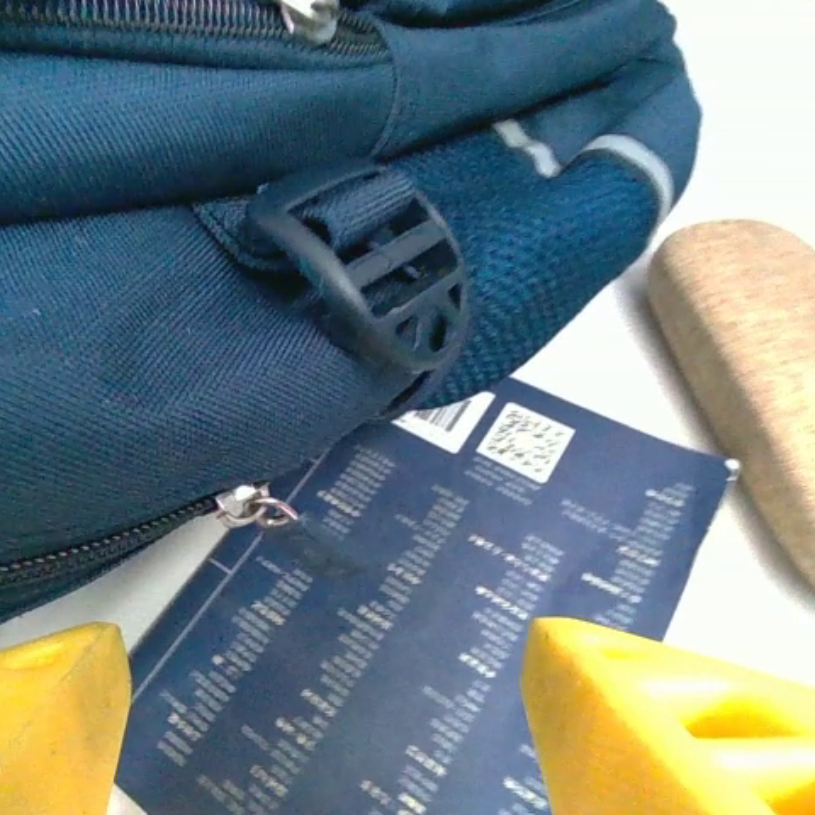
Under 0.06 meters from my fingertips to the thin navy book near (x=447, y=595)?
no
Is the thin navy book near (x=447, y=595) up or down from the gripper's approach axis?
down
